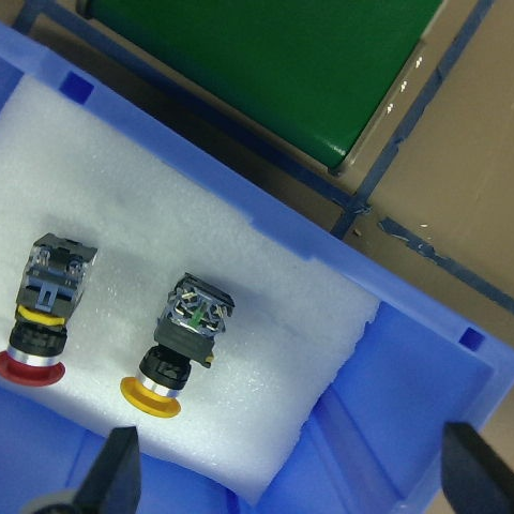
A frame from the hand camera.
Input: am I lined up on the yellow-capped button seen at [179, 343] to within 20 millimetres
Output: no
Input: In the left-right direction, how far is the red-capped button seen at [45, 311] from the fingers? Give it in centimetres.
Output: left: 12.1 centimetres
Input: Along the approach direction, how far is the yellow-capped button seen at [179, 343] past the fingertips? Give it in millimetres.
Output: 121 millimetres
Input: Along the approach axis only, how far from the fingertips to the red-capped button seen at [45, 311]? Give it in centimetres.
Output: 10.5 centimetres
